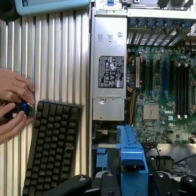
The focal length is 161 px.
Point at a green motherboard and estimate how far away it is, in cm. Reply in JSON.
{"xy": [180, 94], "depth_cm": 47.5}
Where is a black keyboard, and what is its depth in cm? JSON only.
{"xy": [51, 147], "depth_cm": 45.2}
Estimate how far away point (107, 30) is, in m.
0.322
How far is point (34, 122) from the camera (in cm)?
45.1
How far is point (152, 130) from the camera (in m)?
0.473
